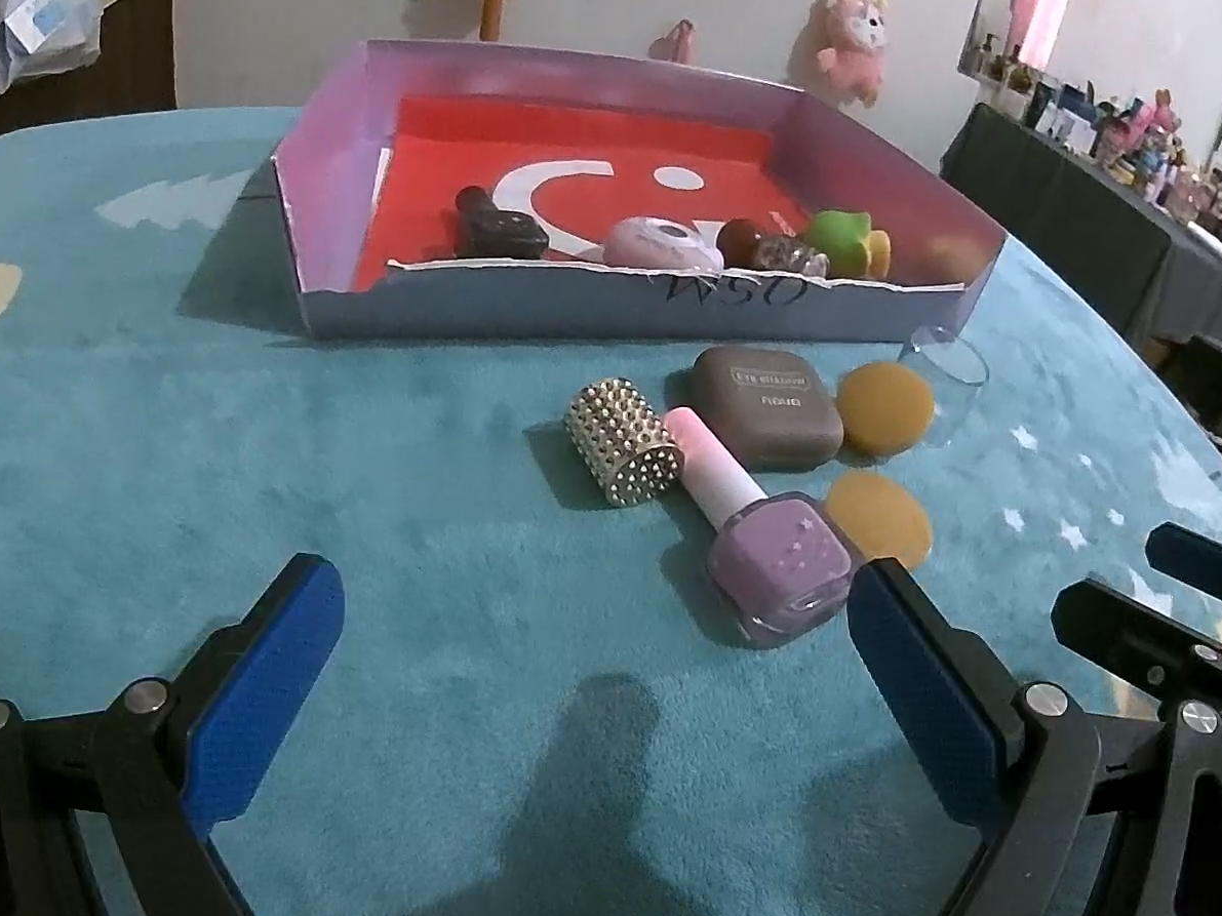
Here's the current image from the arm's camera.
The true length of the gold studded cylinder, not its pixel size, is 38 mm.
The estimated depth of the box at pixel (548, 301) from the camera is 215 mm.
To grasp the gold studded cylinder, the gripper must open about 24 mm.
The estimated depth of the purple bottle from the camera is 152 mm.
